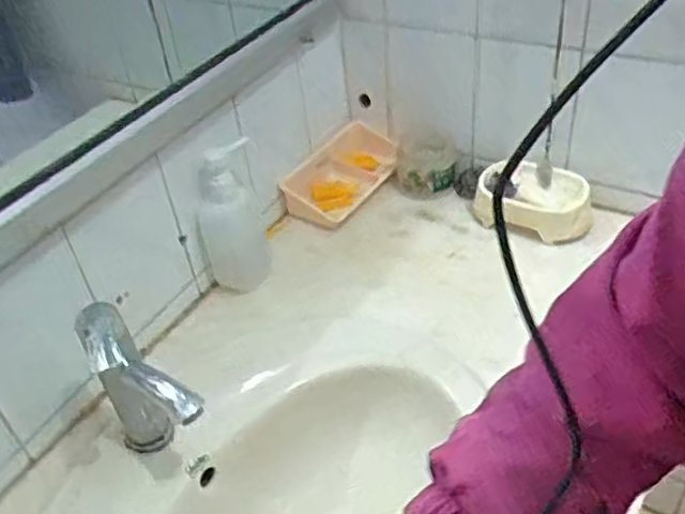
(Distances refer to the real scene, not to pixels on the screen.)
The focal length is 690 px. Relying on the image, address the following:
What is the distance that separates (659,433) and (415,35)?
86.0 centimetres

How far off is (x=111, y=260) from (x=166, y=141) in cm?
15.5

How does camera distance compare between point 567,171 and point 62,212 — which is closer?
point 62,212

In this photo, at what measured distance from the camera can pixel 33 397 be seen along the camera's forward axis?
0.767m

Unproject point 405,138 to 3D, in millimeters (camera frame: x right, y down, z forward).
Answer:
(106, -201, 1176)

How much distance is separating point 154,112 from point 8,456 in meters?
0.410

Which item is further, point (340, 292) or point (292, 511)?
point (340, 292)

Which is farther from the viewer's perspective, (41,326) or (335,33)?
(335,33)

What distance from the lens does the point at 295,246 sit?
997 mm

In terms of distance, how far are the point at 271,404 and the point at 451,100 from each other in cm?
67.9

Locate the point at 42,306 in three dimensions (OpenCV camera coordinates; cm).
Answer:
(-32.0, 5.3, 73.8)

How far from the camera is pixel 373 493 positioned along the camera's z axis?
828mm

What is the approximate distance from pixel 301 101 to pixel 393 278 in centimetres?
38.1

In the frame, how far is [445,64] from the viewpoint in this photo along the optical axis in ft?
3.899

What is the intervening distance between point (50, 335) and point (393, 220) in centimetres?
51.8

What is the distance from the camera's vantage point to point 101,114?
166.9cm

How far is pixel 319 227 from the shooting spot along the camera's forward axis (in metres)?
1.030

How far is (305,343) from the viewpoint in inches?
34.08

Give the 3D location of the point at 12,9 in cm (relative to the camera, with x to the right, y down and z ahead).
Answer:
(-57.6, -43.2, 120.6)

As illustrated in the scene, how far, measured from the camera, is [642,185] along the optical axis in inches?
39.89

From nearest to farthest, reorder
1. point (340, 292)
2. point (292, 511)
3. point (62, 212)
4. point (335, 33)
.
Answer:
point (62, 212), point (292, 511), point (340, 292), point (335, 33)

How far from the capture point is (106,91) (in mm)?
1596

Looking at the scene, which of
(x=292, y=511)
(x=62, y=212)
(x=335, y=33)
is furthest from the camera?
(x=335, y=33)
